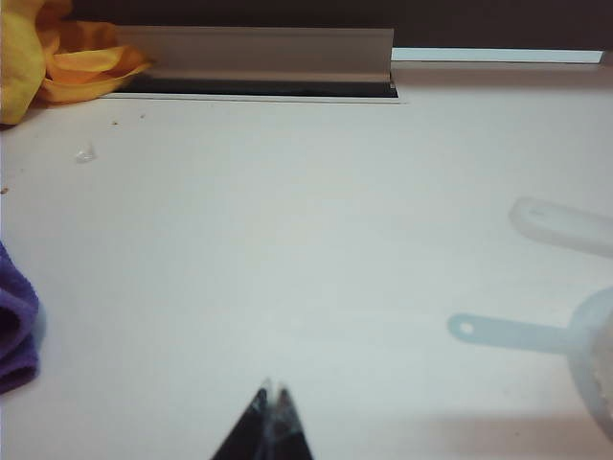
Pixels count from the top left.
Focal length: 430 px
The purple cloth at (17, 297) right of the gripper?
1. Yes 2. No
2. No
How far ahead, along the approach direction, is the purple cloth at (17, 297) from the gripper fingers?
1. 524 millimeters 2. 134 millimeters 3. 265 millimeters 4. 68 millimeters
2. 134 millimeters
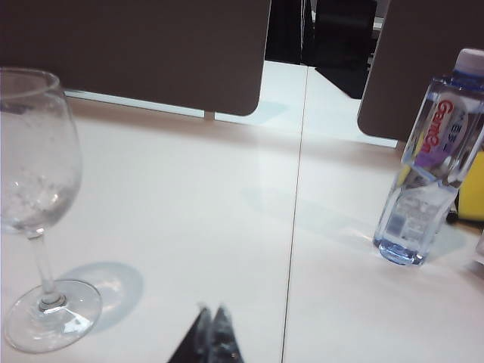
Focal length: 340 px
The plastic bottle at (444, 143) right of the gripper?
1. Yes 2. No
1. Yes
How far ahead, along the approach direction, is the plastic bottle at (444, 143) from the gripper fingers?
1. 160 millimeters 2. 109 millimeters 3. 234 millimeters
3. 234 millimeters
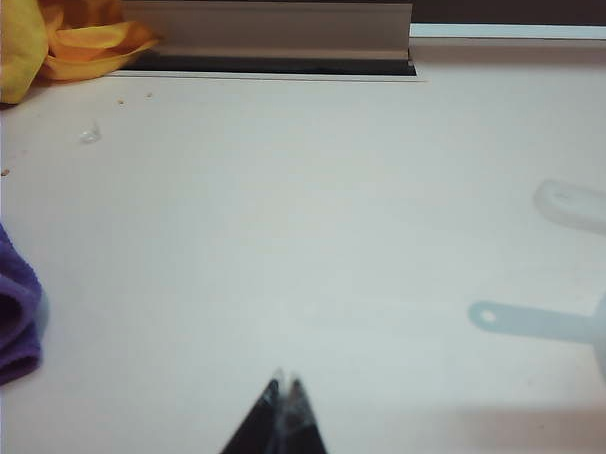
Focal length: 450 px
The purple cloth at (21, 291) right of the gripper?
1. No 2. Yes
1. No
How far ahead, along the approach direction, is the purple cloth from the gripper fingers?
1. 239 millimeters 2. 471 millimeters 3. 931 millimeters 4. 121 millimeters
4. 121 millimeters
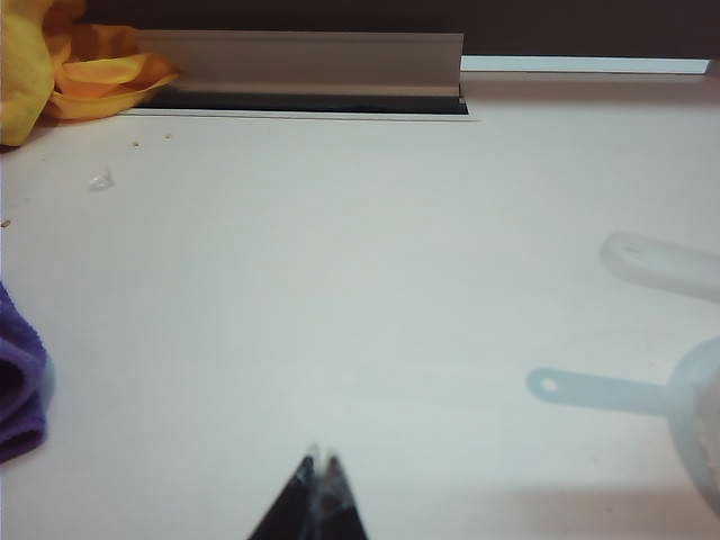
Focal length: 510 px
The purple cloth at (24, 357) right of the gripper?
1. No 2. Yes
1. No
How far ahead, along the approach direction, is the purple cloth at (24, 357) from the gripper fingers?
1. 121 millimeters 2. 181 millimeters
1. 121 millimeters
